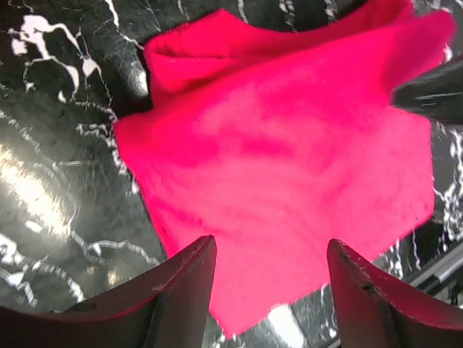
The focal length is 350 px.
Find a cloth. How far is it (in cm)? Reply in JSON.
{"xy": [271, 147], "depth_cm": 23.6}
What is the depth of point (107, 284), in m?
0.261
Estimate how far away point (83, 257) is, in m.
0.245
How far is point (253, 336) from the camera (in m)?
0.354
